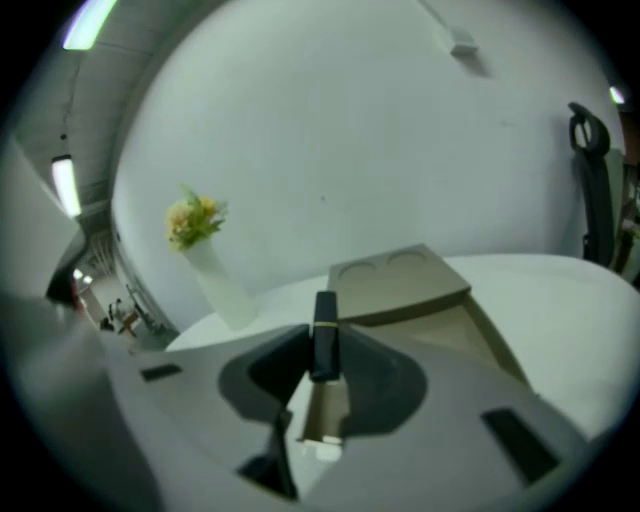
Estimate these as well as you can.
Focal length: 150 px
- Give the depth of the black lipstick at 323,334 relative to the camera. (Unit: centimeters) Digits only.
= 10.4
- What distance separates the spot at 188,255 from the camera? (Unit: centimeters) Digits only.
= 25.9
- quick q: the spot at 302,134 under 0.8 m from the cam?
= Yes
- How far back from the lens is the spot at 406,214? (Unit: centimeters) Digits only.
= 35.1
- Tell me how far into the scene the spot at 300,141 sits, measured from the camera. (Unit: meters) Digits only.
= 0.335
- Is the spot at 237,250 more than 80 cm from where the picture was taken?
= No
